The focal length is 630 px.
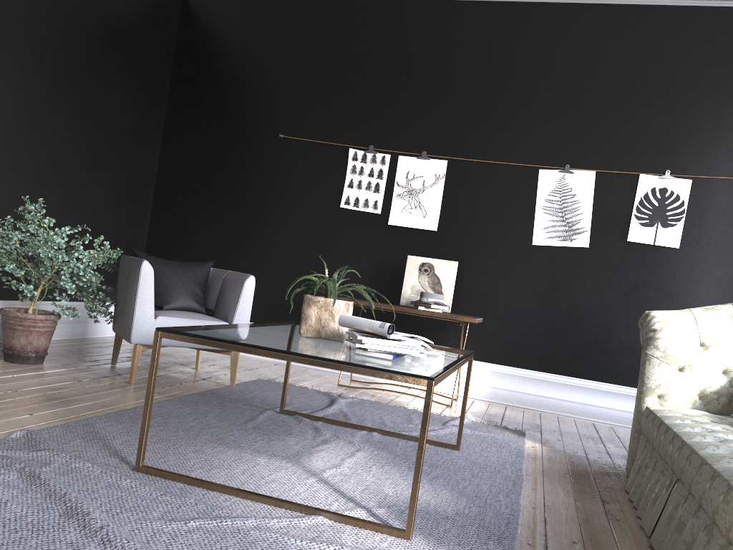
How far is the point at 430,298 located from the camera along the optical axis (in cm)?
507

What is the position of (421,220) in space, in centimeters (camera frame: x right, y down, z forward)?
(50, -60, 575)

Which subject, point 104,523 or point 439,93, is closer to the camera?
point 104,523

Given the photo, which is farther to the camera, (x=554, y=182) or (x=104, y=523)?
(x=554, y=182)

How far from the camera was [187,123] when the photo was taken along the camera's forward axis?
6424mm

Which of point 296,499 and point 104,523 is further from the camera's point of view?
point 296,499

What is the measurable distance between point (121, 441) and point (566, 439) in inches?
115

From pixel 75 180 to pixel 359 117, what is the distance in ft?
8.44

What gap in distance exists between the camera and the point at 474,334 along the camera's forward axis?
18.4ft

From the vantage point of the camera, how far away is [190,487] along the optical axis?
236cm

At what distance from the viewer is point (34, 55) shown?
4.81 metres

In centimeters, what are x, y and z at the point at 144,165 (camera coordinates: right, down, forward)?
(-220, -122, 629)

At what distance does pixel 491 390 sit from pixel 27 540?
428 centimetres

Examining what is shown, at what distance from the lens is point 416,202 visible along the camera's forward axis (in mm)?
5785

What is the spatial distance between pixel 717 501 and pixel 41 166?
5.05 m

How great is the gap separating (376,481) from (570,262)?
3.33 meters

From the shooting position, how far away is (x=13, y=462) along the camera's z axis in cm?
230

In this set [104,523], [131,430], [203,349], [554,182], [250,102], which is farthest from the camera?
[250,102]

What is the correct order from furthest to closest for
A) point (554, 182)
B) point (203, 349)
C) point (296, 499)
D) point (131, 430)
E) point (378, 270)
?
point (378, 270) → point (554, 182) → point (203, 349) → point (131, 430) → point (296, 499)

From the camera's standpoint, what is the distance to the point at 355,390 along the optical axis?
5.07m

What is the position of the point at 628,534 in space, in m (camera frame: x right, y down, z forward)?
(1.06, 1.00, 2.57)

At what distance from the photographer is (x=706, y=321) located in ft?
11.5

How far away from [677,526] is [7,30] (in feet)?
16.8
